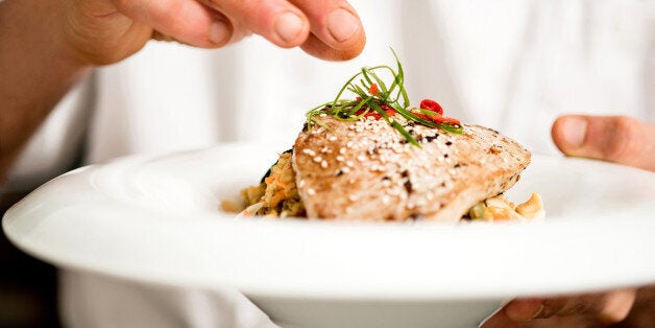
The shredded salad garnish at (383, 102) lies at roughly 0.43 m from the camera.
